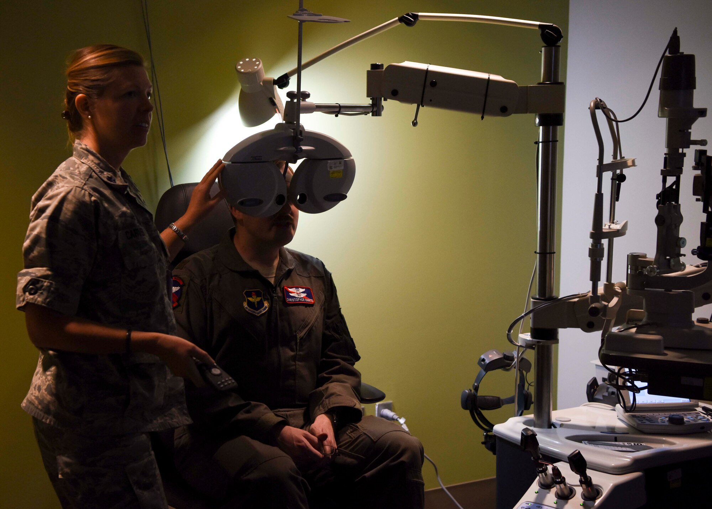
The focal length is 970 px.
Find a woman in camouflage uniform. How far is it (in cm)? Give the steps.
Location: (106, 298)
Edge pixels: (102, 45), (102, 508)
Size in the image = 508 − 45 = 463 px
Physical size ≈ 102.6 cm
Depth = focal length × physical size / size in the image = 970 × 102.6 / 463 = 215.0 cm
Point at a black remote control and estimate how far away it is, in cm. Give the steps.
Location: (215, 375)
Edge pixels: (193, 359), (234, 388)
Size in the image = √((234 − 193)² + (388 − 359)²) = 50 px
Physical size ≈ 11.1 cm
Depth = focal length × physical size / size in the image = 970 × 11.1 / 50 = 215.3 cm
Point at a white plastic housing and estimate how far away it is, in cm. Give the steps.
Location: (445, 88)
Edge pixels: (369, 78), (517, 98)
Size in the image = √((517 − 369)² + (98 − 78)²) = 149 px
Physical size ≈ 37.9 cm
Depth = focal length × physical size / size in the image = 970 × 37.9 / 149 = 246.7 cm
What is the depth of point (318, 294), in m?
2.935
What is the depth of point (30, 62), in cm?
300.8
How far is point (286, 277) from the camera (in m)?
2.876
